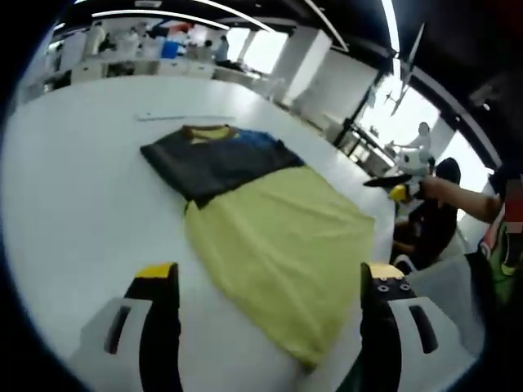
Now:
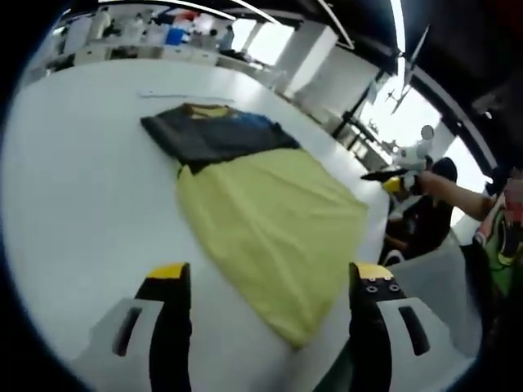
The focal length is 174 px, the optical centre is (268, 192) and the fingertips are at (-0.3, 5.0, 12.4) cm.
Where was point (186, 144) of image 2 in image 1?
[189, 175]
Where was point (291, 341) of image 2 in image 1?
[301, 359]
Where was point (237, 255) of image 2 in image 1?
[248, 287]
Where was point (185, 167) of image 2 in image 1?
[192, 202]
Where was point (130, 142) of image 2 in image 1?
[131, 174]
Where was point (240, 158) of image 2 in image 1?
[245, 184]
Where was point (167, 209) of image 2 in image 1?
[173, 244]
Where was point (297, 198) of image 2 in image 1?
[305, 222]
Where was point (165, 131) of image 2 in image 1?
[166, 161]
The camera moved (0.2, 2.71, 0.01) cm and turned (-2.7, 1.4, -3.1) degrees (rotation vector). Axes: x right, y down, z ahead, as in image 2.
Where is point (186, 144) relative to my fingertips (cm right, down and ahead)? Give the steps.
In image 1: (189, 175)
Lens distortion: too large to triangulate
Estimated depth ≈ 21.9 cm
Right of the camera ≈ -11.5 cm
Down from the camera ≈ -6.6 cm
Offset = (right, down, depth) - fingertips = (-11.5, -6.6, 21.9) - (-0.3, 5.0, 12.4) = (-11.2, -11.6, 9.5) cm
Would closing now pinch that exact spot? no
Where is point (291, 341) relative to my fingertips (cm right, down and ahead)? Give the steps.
In image 1: (301, 359)
Lens distortion: too large to triangulate
Estimated depth ≈ 11.8 cm
Right of the camera ≈ 2.1 cm
Down from the camera ≈ 14.1 cm
Offset = (right, down, depth) - fingertips = (2.1, 14.1, 11.8) - (-0.3, 5.0, 12.4) = (2.4, 9.1, -0.6) cm
Would closing now pinch that exact spot? no
